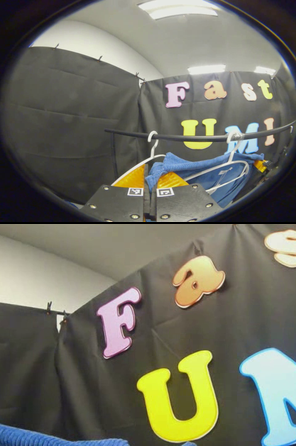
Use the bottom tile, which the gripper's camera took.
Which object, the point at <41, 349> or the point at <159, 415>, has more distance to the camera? point at <41, 349>
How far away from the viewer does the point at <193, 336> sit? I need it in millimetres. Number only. 765
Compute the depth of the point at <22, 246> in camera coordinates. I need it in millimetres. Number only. 2110
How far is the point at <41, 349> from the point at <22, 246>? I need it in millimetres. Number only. 1793
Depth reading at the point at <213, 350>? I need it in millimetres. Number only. 688
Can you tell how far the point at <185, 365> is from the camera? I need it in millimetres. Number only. 731
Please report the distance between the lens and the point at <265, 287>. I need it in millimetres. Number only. 641
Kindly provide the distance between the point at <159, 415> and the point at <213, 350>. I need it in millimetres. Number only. 308
